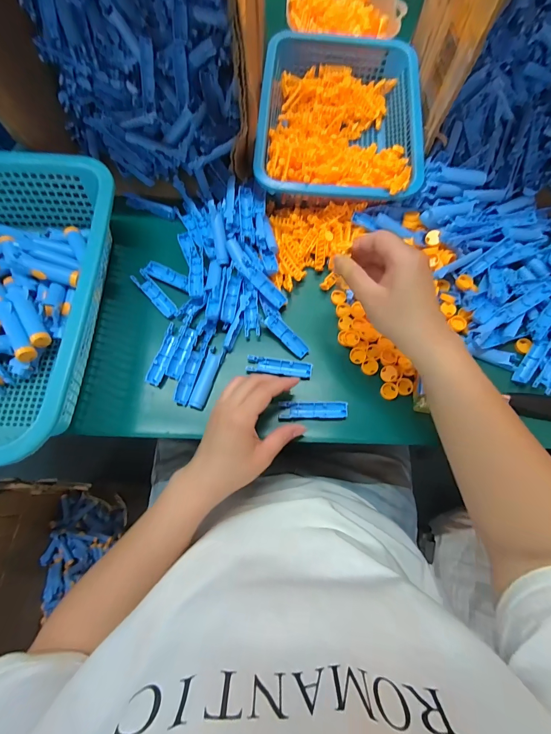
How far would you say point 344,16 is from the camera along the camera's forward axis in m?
0.52

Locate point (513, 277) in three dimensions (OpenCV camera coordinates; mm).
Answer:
(307, -116, 422)

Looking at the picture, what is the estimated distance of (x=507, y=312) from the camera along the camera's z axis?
39.5cm

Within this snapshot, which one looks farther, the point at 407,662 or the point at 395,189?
the point at 395,189

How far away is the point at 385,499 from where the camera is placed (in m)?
0.48

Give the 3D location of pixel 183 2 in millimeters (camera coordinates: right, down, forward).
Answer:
(-114, -449, 404)

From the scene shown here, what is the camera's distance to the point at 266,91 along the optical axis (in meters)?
0.45

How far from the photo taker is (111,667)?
0.738ft

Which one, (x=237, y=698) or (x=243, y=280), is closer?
(x=237, y=698)

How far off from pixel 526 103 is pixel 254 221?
43.9 centimetres

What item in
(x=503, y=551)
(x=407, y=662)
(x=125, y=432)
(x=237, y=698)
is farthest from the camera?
(x=125, y=432)

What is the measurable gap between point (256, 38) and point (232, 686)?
2.055ft

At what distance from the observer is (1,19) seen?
35.4 centimetres

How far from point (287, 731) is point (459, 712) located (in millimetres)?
103

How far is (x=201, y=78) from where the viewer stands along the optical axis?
0.44m

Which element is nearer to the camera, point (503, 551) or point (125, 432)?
point (503, 551)

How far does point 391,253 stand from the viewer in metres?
0.29

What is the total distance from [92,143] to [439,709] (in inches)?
26.91

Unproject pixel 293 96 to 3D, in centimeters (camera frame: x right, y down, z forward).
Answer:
(2.8, -42.0, 50.8)

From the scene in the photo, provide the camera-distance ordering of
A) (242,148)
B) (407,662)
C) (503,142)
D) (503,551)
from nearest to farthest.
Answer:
1. (407,662)
2. (503,551)
3. (242,148)
4. (503,142)

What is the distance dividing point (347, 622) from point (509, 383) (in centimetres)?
32.9

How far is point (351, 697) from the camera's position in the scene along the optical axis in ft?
0.62

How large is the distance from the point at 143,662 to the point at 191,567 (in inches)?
3.32
